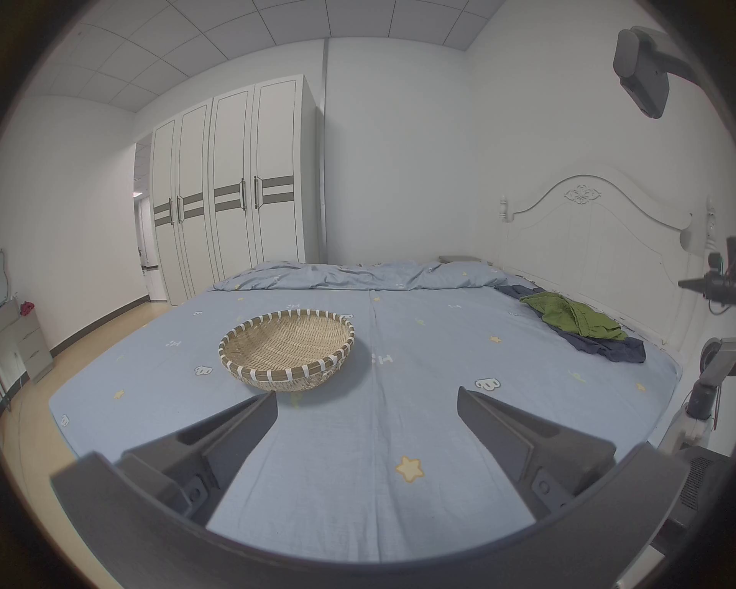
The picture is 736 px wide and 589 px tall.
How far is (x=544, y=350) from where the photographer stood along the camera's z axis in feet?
1.357

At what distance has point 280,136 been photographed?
43.70 inches

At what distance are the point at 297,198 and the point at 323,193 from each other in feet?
1.701

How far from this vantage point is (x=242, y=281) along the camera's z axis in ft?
3.177

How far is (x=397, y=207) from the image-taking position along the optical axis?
5.860 feet

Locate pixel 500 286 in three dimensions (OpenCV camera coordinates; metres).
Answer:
(0.673, -0.043, 0.898)

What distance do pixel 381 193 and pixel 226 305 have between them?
1.591 meters

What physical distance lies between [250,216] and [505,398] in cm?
168.3

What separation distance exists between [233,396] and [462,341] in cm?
54.3

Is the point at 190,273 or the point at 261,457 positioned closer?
the point at 261,457

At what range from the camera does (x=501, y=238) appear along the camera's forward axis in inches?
53.74

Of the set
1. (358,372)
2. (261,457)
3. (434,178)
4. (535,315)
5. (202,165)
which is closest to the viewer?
(261,457)

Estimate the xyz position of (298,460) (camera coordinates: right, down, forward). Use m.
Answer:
(-0.092, 0.221, 0.209)

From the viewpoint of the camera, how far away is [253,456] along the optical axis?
0.203 metres

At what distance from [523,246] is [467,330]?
1.065 metres

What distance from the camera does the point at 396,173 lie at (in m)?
1.677

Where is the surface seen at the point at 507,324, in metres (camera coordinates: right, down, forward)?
(0.456, 0.098, 0.562)

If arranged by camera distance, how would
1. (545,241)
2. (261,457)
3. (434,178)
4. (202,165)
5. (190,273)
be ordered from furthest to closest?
(434,178), (190,273), (202,165), (545,241), (261,457)

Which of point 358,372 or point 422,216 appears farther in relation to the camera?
point 422,216

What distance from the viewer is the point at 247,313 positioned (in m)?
0.657

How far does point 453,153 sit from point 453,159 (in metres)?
0.059

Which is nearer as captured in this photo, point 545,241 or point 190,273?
point 545,241

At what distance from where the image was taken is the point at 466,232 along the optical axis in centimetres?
188.3
